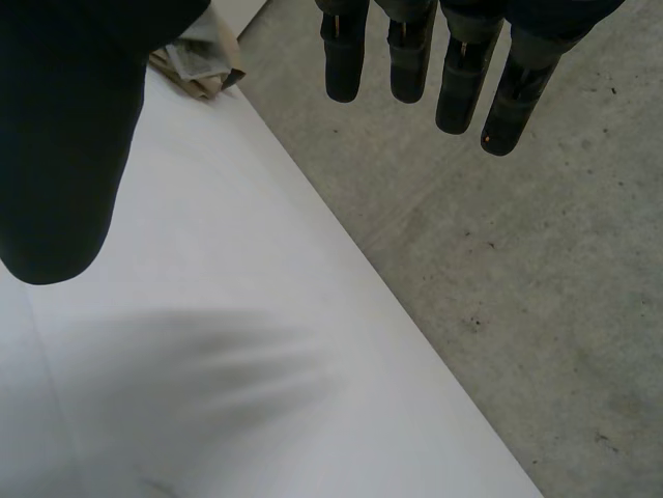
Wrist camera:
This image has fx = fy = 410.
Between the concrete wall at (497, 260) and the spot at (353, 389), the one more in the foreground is the spot at (353, 389).
